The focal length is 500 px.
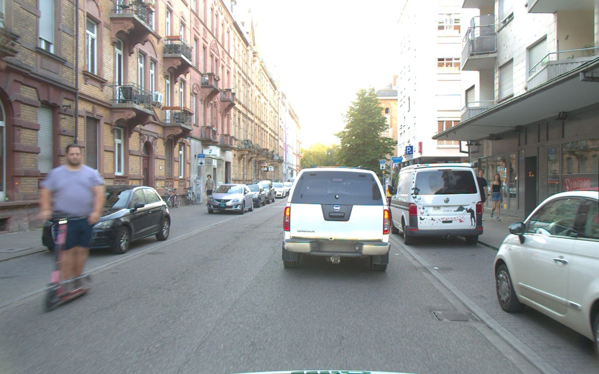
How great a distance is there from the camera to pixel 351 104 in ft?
211

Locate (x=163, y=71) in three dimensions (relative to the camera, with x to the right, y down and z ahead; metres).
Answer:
(-7.67, -5.84, 27.43)

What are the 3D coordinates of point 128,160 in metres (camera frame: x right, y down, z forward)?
(-7.93, -0.99, 22.70)

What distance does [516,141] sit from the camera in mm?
19774

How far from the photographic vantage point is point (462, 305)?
21.7ft

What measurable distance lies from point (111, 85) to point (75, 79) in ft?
9.93

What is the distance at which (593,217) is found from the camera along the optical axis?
15.1 ft

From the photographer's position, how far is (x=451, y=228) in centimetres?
1216

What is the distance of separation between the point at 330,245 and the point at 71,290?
3.72m

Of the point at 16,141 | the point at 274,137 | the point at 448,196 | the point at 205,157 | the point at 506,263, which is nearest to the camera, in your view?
the point at 506,263

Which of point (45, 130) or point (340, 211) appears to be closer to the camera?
point (340, 211)

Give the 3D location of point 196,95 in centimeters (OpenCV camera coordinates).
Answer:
(-739, -580, 3463)

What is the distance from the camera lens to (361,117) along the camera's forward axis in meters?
60.5

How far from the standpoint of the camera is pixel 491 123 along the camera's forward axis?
19262 millimetres

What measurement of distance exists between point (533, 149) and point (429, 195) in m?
7.90

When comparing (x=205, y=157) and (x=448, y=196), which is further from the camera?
(x=205, y=157)

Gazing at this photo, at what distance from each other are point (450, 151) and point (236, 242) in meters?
30.1

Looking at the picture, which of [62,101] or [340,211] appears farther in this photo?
[62,101]

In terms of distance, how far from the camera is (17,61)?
1451 centimetres

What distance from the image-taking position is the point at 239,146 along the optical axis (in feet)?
165

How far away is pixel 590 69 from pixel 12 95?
14.6 metres

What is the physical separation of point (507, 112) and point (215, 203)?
13.9 m

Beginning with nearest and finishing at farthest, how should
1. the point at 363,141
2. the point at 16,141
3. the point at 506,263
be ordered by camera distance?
the point at 506,263, the point at 16,141, the point at 363,141
